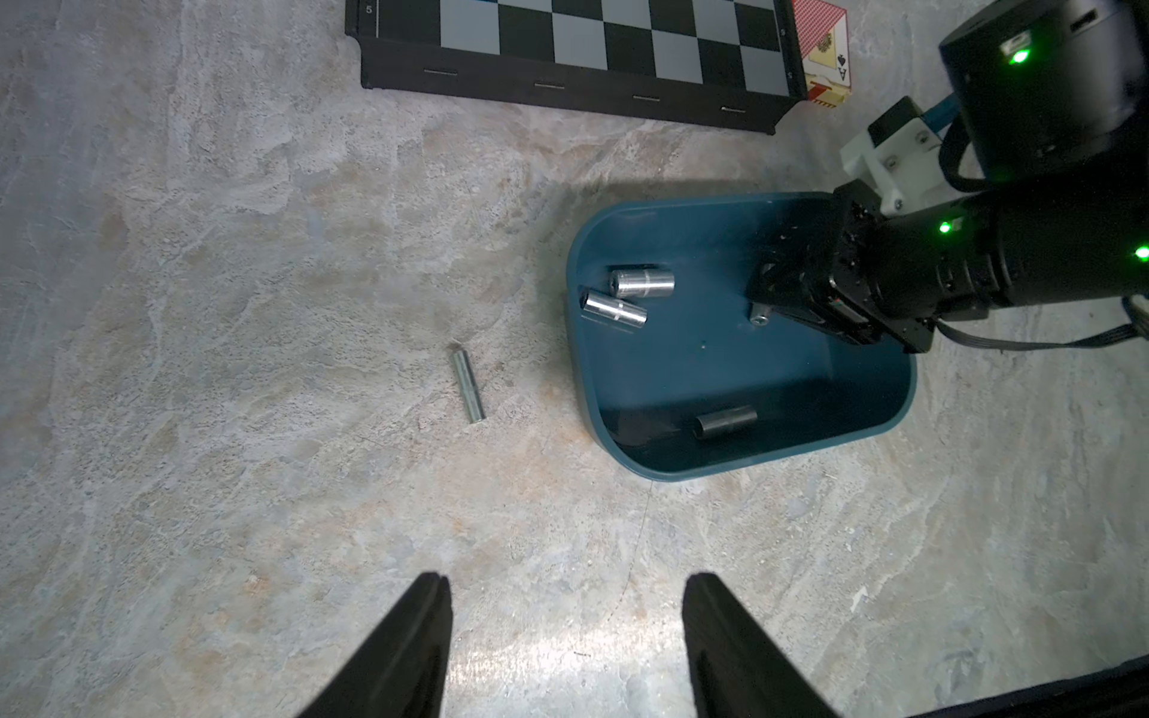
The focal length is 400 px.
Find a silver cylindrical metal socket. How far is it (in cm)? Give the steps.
Position in the image: (632, 282)
Edge pixels: (610, 283), (674, 283)
Size in the image = 674 − 610 = 64 px
True size ≈ 5.1 cm
Depth = focal length × true size / size in the image = 400 × 5.1 / 64 = 31.9 cm
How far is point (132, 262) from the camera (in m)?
0.25
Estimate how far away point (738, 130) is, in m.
0.36
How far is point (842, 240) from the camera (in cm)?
25.1
